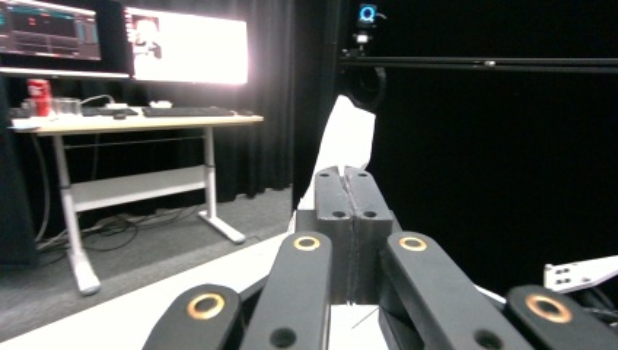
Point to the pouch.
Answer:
(349,143)

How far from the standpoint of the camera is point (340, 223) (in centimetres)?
8.1

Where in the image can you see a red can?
[38, 94]

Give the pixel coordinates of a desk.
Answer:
(124,124)

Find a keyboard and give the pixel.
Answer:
[185,111]
